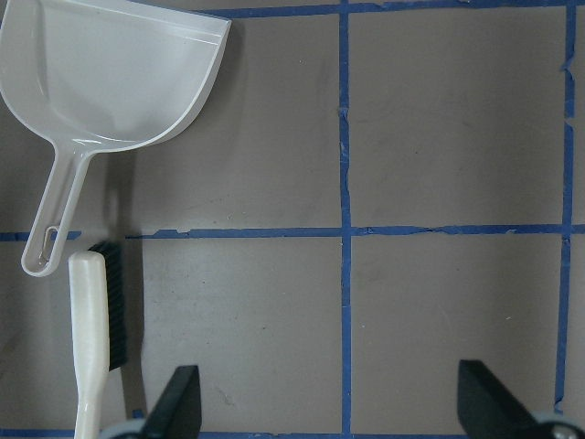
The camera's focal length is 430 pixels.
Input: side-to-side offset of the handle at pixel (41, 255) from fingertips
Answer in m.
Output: left: 0.253 metres
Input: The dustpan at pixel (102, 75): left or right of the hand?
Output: left
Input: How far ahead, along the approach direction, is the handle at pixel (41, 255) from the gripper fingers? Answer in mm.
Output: 243 millimetres
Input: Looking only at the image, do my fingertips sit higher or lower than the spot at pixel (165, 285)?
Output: lower
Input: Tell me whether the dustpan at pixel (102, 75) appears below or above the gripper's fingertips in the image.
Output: above
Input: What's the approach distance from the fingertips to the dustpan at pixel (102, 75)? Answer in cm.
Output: 32.7 centimetres
